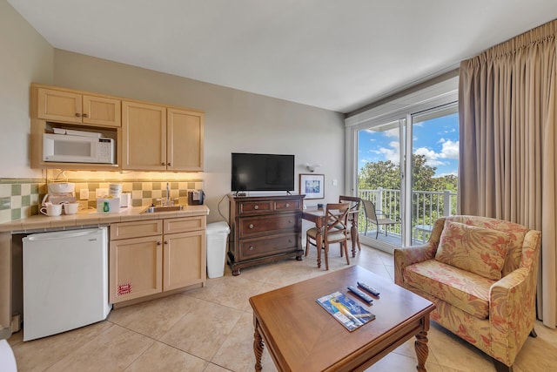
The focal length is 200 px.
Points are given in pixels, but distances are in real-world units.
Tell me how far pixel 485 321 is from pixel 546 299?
3.16 ft

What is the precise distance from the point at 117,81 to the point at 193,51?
98 cm

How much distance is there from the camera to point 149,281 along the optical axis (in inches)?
77.3

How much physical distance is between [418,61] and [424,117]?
984mm

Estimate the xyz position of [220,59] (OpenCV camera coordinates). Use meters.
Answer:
(-0.65, -1.42, 2.29)

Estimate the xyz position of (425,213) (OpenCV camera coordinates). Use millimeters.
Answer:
(2388, 454, 3326)

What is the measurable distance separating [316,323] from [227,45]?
8.04ft

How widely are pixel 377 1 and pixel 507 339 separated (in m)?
2.40

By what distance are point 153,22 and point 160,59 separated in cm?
59

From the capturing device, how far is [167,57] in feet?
7.42

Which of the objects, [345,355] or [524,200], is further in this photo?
[524,200]

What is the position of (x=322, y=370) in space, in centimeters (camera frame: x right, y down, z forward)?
(17, 73, 81)

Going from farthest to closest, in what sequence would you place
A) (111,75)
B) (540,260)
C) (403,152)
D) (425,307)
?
(403,152) > (111,75) > (540,260) > (425,307)

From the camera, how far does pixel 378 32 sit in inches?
72.4

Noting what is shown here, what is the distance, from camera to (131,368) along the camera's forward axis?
131cm

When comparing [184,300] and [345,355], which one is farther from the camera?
[184,300]

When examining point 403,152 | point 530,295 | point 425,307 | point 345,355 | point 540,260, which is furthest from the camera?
point 403,152

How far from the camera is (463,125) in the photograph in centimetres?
227

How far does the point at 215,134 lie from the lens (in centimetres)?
289

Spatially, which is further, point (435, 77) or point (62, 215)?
point (435, 77)

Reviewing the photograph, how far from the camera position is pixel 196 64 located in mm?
2396

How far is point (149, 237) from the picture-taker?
195 cm

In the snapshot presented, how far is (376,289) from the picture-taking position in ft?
4.53
